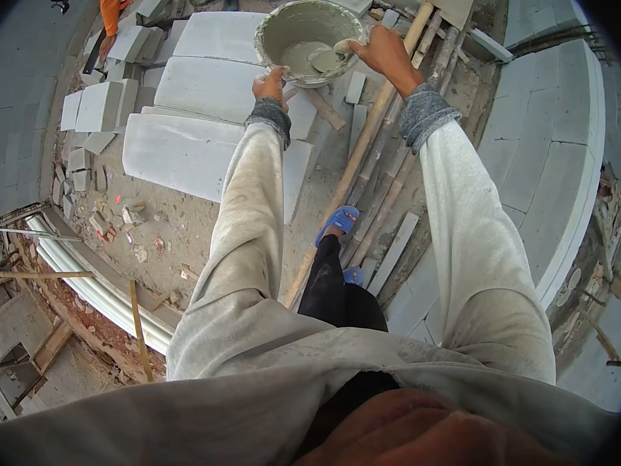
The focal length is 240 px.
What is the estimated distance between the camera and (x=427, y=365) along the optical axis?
0.147 m

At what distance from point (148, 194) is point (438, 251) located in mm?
2067

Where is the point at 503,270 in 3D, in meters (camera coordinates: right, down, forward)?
(0.210, 0.038, 0.193)

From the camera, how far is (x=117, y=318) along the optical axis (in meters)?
1.656

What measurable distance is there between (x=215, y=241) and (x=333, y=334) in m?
0.206

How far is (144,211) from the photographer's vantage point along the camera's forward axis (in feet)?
5.270

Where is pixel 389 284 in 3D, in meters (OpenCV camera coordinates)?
(0.500, 0.321, 1.420)

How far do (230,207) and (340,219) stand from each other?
929mm

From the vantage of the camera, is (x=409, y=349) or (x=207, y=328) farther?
(x=409, y=349)

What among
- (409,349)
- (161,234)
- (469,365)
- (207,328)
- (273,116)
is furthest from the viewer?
(161,234)

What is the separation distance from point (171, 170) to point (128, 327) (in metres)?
1.961

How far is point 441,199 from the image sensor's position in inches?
10.74

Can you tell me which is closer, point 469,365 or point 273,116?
point 469,365

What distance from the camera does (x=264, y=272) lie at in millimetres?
315

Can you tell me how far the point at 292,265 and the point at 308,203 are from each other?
1.490 ft

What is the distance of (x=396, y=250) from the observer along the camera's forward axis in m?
1.402

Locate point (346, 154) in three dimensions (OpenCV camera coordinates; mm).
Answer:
(218, -476, 1390)

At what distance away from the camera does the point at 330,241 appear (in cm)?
109.8

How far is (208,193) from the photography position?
1.875ft

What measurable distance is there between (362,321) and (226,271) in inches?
21.69

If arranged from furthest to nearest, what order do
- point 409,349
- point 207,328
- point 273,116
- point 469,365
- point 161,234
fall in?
point 161,234
point 273,116
point 409,349
point 207,328
point 469,365

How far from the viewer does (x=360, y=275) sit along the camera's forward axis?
1.368 meters
